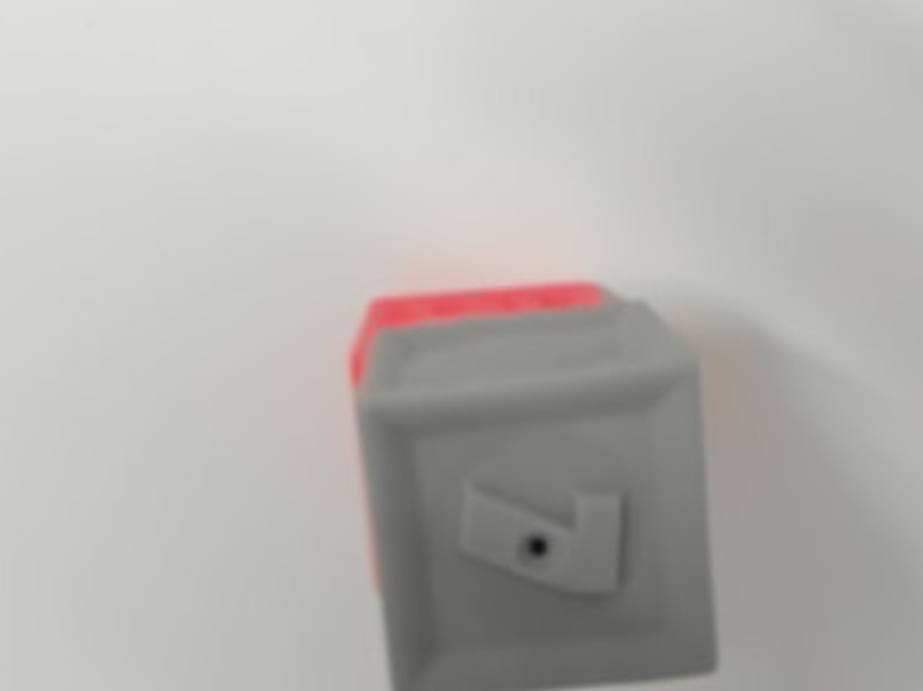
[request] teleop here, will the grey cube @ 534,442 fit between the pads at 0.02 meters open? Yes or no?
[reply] no
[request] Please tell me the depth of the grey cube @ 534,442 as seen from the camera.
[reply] 7.4 inches
